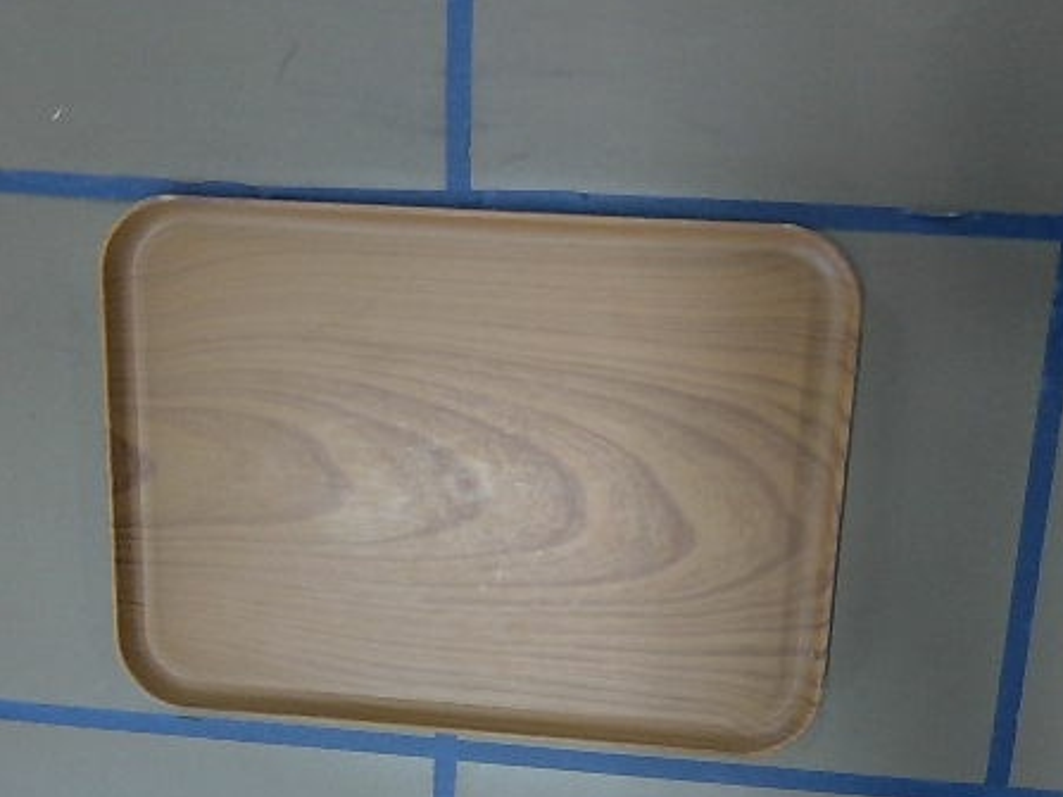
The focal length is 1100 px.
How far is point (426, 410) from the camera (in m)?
0.460
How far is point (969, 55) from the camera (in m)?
0.414
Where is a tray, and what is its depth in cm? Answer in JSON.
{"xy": [464, 469], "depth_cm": 46.5}
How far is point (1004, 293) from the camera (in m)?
0.432
